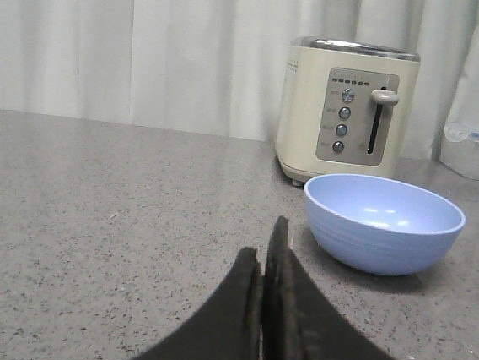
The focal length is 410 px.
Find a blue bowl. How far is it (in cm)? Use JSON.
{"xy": [406, 223], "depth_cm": 39.4}
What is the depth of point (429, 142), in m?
0.78
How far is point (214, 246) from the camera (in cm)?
35.6
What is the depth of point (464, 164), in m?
0.69
